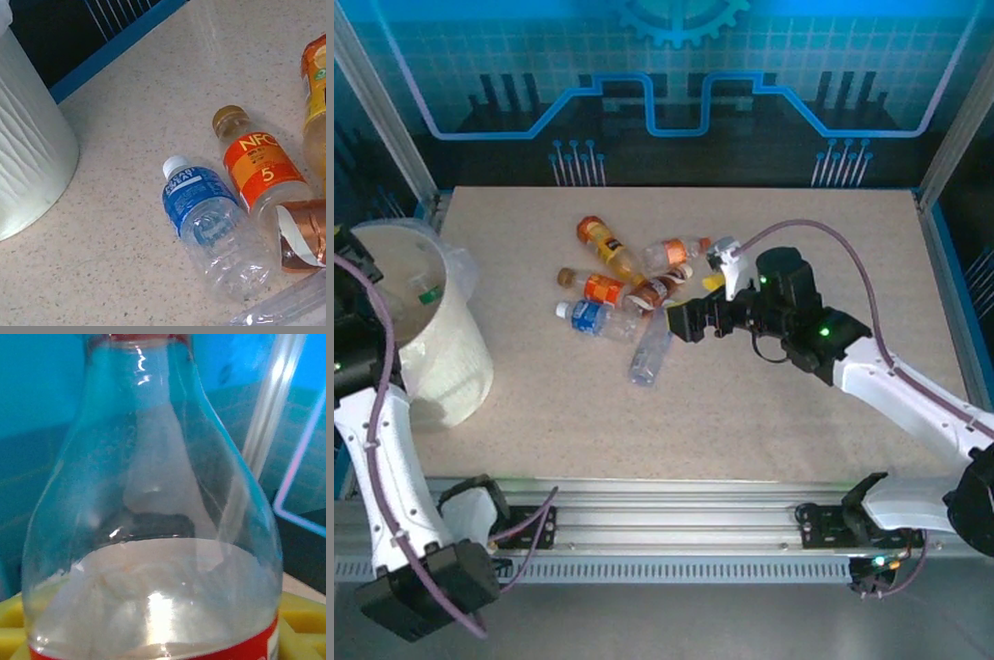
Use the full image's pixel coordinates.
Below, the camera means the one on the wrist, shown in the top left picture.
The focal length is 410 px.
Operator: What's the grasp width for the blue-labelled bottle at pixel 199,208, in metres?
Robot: 0.058
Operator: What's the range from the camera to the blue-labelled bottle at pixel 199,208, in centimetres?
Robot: 35.3
